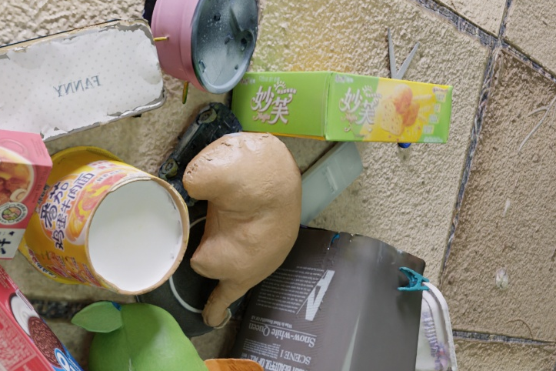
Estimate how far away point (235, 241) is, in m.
0.72
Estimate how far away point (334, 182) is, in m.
0.89
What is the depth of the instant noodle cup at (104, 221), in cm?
65.9
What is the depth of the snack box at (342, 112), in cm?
80.0
